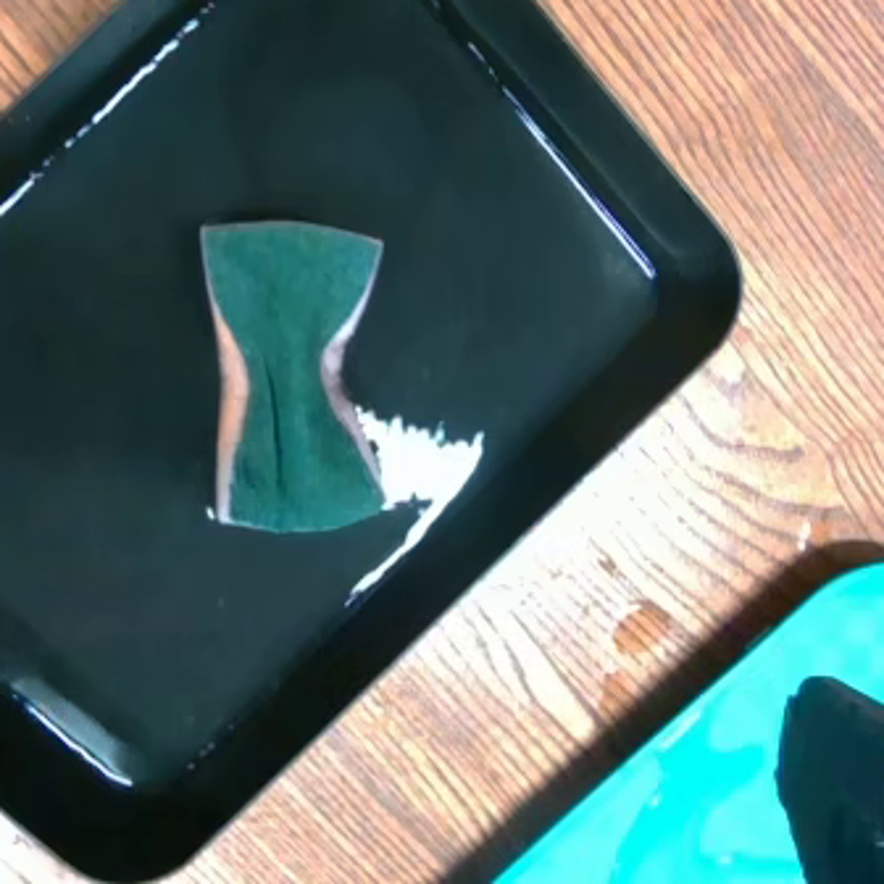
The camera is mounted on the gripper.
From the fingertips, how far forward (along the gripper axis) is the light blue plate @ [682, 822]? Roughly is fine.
The remaining forward travel before the fingers are even with the light blue plate @ [682, 822] is 15 cm.
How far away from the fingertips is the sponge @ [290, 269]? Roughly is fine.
The gap between the jaw tips and the sponge @ [290, 269] is about 17 cm.
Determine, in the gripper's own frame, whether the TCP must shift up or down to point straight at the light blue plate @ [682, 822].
To aim directly at the light blue plate @ [682, 822], the end effector must shift, in its own frame, down.
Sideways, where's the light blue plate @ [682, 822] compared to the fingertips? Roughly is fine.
The sideways correction needed to align the end effector with the light blue plate @ [682, 822] is 12 cm to the right.
